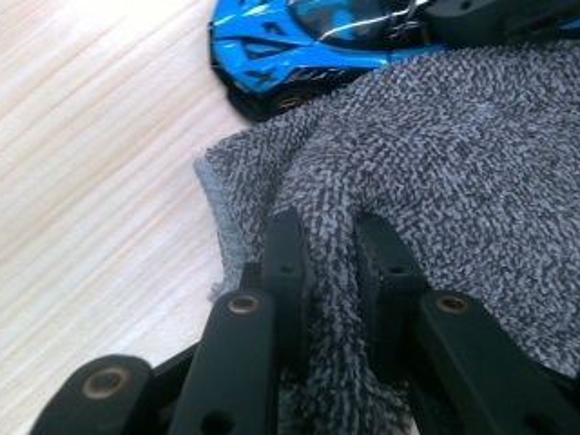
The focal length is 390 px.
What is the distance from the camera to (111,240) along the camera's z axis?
144mm

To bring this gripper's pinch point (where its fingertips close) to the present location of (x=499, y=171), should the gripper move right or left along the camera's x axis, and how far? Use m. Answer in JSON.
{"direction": "right", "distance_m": 0.042}

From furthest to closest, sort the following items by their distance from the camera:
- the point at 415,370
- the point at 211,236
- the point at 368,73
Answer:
the point at 211,236 > the point at 368,73 > the point at 415,370

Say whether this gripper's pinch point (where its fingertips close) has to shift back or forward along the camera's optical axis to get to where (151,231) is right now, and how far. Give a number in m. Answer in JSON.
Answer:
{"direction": "forward", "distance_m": 0.031}

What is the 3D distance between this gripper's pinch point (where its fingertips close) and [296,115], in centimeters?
3.8

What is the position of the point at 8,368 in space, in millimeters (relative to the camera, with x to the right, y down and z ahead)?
(-97, 52, 133)

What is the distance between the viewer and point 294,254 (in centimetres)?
7.5

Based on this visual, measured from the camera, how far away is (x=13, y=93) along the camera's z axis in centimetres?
16.0

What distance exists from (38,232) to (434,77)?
0.145 metres

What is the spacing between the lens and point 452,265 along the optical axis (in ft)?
0.294

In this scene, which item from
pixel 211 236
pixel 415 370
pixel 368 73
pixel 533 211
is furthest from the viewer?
pixel 211 236

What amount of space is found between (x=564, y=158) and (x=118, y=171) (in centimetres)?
14.4

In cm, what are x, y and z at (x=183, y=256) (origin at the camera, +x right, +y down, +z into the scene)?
(-3.8, 1.4, 14.2)

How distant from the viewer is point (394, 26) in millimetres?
133

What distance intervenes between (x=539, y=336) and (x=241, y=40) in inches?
5.06

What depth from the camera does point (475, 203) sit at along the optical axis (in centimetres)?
9.1

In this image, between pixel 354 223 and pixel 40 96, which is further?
pixel 40 96

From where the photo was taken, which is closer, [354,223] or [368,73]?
[354,223]

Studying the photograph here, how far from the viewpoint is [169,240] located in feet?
0.471

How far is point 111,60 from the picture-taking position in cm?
16.3

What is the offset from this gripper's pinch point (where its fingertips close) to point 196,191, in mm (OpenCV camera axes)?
(-44, -17, 35)

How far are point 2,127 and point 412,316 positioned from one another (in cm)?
17.0

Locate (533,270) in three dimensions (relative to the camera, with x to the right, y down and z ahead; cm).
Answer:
(5.5, 1.2, 8.9)

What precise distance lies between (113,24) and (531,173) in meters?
0.169

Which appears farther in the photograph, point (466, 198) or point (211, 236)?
point (211, 236)

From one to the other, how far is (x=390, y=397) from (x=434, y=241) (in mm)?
35

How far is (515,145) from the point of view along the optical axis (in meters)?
0.098
